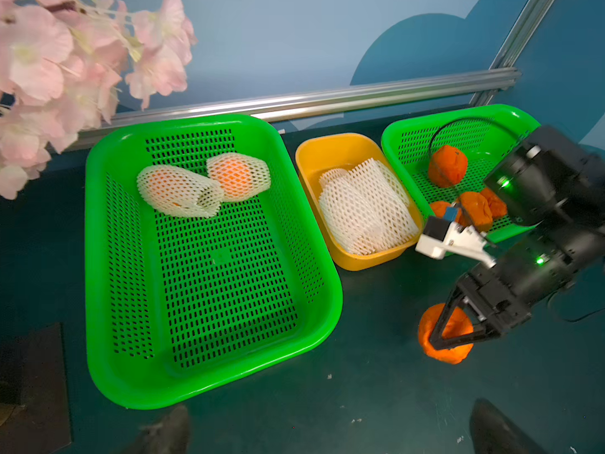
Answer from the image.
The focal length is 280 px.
1. Compare the true physical dimensions of the orange @ (x=447, y=170) and the perforated green plastic basket @ (x=214, y=297). Which is smaller?
the orange
2. If someone slid the perforated green plastic basket @ (x=214, y=297) over to the orange @ (x=447, y=170), would it travel up or down in the frame?
up
3. Horizontal direction for moving the perforated green plastic basket @ (x=214, y=297) to the yellow tub @ (x=336, y=151)? (left/right)
right
4. Moving the orange @ (x=447, y=170) toward the perforated green plastic basket @ (x=214, y=297): is that a move to the left or to the right in this view?
left
5. In the image, should the yellow tub @ (x=336, y=151) move up or down to reach the perforated green plastic basket @ (x=214, y=297)?
down
